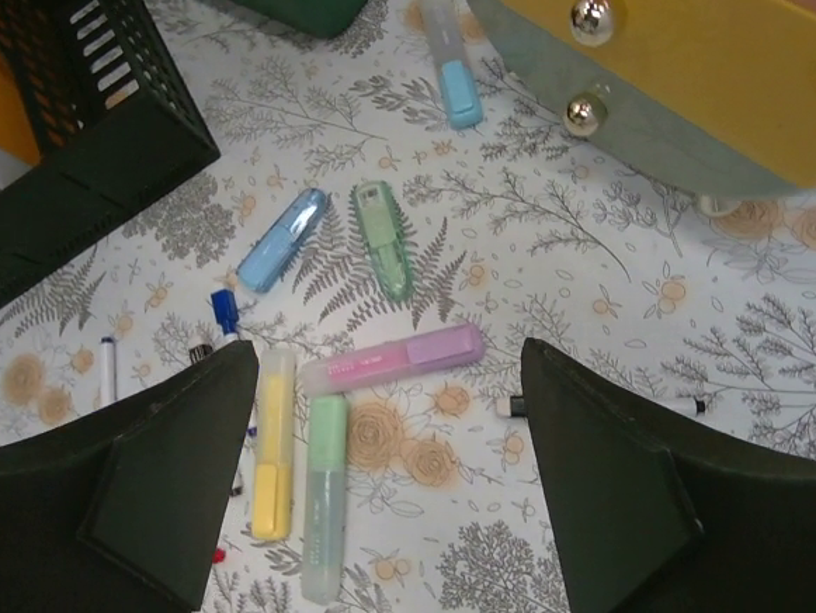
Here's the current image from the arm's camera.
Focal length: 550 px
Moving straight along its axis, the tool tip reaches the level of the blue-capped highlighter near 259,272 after 171 mm.
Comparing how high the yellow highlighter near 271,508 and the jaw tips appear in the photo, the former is lower.
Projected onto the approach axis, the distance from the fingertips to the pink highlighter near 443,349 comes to 100 mm.
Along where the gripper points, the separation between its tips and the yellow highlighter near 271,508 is 29 mm.
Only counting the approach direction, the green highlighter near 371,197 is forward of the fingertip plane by 205 mm.
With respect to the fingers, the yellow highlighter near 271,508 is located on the left.
